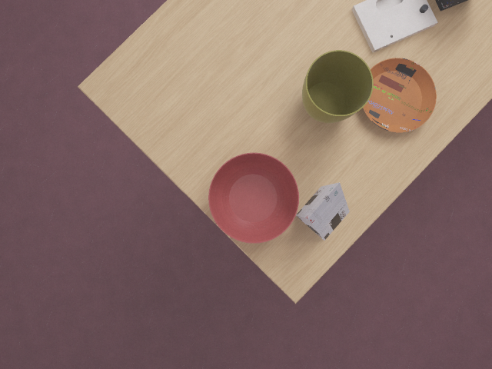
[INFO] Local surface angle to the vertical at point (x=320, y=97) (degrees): 90
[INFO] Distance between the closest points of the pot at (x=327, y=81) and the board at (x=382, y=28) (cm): 8.6
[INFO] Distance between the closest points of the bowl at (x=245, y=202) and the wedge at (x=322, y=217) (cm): 0.9
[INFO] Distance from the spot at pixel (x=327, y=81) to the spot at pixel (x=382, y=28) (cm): 14.2
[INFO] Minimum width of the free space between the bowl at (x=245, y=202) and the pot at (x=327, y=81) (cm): 9.7
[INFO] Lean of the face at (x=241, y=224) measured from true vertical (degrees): 51
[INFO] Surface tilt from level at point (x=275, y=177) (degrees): 42
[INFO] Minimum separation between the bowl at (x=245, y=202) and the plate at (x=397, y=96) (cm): 18.0
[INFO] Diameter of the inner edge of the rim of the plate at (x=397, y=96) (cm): 13.6
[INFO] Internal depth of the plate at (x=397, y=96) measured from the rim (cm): 1.7
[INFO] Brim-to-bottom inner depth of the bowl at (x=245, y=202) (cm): 5.4
